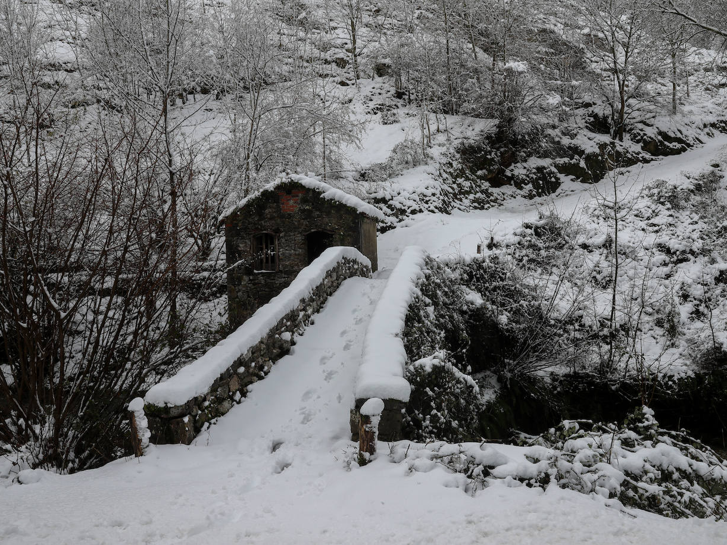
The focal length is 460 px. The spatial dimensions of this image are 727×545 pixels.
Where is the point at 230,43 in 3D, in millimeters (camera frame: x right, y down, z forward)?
(-4591, -7900, 15892)

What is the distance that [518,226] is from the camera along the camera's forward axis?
15.7 m

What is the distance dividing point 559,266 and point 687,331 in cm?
339

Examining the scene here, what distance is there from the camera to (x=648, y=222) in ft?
51.4

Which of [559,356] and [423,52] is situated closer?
[559,356]

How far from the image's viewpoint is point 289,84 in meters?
16.5

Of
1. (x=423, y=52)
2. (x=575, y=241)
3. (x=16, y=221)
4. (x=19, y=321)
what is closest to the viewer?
(x=19, y=321)

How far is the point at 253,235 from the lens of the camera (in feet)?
43.4

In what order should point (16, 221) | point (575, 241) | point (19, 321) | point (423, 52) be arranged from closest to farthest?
1. point (19, 321)
2. point (16, 221)
3. point (575, 241)
4. point (423, 52)

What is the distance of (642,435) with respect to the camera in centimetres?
444

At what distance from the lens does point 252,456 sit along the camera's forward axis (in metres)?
4.57

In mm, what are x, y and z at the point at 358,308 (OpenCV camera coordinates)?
(-109, 688, 8860)

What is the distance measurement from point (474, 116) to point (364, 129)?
27.0 ft

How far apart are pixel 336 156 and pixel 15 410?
16897 millimetres

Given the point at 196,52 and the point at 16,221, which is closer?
the point at 16,221

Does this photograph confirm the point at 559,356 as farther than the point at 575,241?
No

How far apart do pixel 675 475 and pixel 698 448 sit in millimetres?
1065

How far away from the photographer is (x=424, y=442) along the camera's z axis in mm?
4667

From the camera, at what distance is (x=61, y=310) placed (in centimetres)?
461

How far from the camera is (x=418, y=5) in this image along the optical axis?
2936 cm

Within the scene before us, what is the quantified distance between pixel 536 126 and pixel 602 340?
14.7 metres

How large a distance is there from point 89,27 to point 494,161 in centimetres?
1752

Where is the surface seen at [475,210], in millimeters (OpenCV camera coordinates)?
(5003, -2790, 20962)
